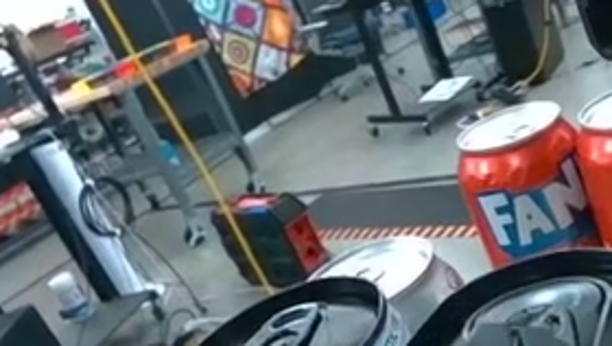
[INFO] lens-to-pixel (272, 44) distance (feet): 17.6
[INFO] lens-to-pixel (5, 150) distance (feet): 10.0
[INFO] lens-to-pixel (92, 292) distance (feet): 11.5
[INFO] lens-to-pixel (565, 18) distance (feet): 14.6
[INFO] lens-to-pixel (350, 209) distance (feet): 11.4
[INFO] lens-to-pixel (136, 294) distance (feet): 11.2
